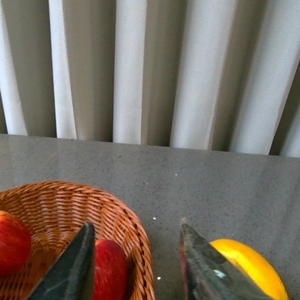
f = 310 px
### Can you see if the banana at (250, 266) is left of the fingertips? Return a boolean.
False

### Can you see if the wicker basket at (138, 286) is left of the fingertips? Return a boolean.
False

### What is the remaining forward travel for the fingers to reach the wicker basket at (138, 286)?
That'd be 0.117 metres.

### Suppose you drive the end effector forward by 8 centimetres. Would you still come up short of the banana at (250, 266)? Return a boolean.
True

